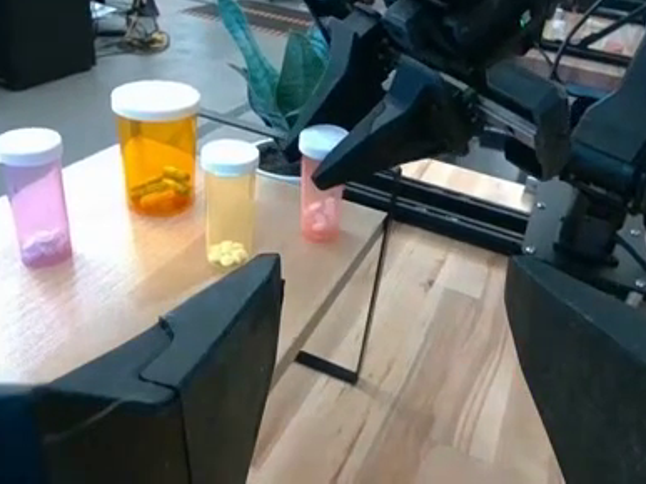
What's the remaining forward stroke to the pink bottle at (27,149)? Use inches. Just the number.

5.1

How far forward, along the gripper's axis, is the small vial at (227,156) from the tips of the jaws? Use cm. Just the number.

14.5

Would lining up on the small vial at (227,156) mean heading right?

nope

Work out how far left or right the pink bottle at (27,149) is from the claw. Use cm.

left: 15.4

